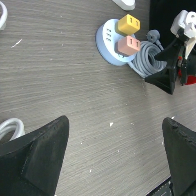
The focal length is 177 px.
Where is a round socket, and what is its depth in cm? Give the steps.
Pixel: (102, 38)
Edge pixels: (103, 24), (122, 65)
Apparent size = √((122 - 103)² + (65 - 24)²) = 45 px
True size ≈ 10.2 cm
Depth = focal length × true size / apparent size = 177 × 10.2 / 45 = 40.1 cm
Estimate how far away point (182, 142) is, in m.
0.10
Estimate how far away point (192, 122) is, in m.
0.62
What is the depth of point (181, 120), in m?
0.58
